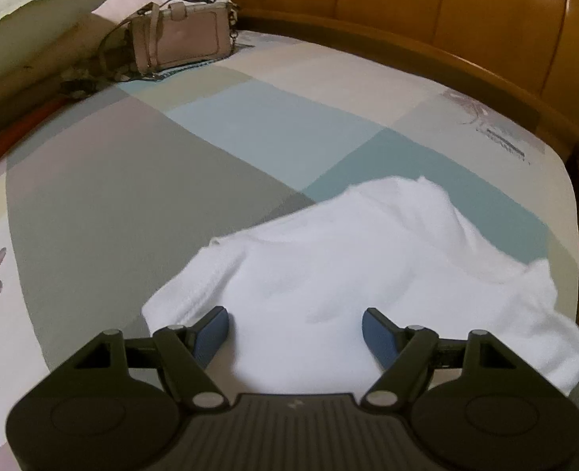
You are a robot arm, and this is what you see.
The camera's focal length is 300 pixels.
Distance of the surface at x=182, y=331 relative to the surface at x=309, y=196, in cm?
17.6
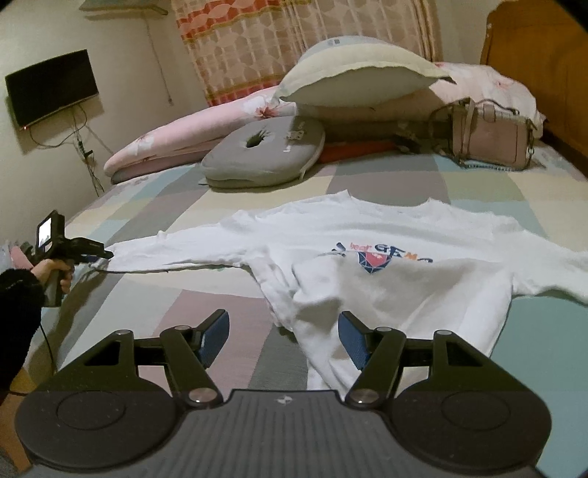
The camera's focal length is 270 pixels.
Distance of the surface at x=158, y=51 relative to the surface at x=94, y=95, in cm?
100.5
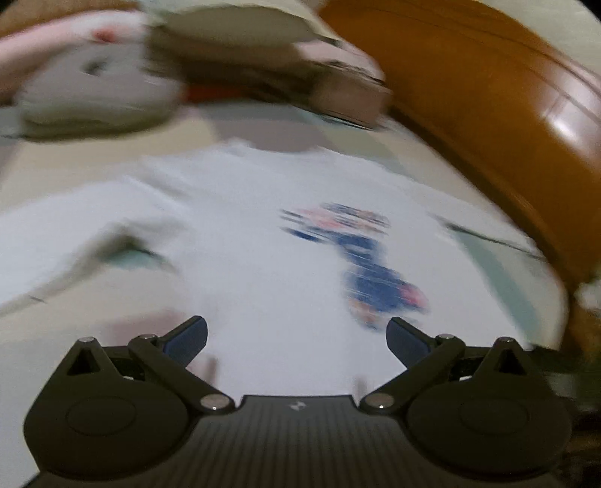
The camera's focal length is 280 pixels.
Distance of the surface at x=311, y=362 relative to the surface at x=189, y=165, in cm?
27.7
